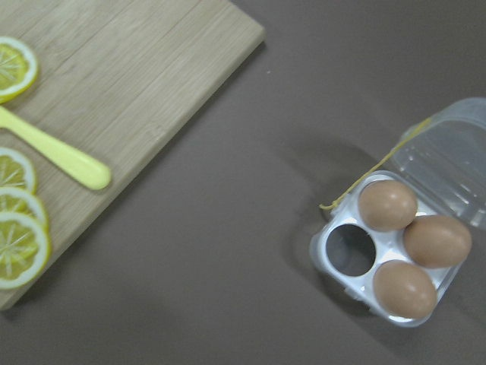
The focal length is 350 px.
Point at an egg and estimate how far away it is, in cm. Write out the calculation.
Position in the image: (404, 288)
Endpoints: (397, 315), (413, 264)
Size in pixels = sqrt((413 - 397)^2 + (315 - 264)^2) = 53 px
Real size: about 4.0 cm
Distance from the camera = focal length * real size / size in pixels = 350 * 4.0 / 53 = 26.4 cm
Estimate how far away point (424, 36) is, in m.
0.36
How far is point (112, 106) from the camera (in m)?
0.30
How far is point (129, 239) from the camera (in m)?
0.30
